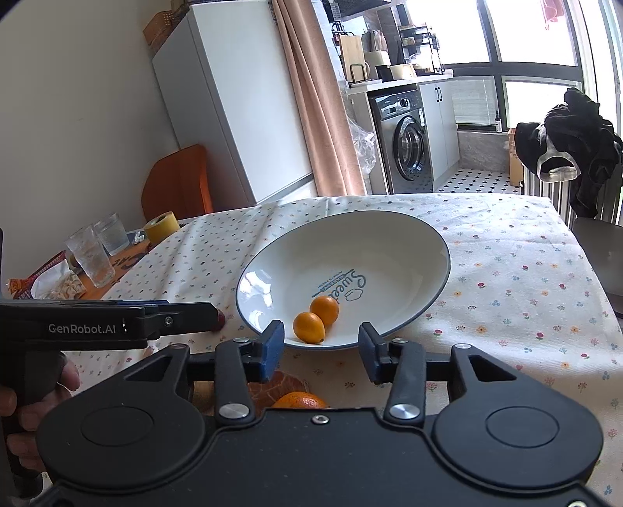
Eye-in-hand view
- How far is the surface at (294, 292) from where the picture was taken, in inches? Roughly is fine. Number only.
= 12
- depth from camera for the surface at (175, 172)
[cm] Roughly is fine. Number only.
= 116
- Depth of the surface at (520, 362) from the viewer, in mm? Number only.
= 161
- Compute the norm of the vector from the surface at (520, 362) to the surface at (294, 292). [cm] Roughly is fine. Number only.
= 23
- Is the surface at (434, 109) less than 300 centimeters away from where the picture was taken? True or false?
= True
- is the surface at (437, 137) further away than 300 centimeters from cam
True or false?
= False
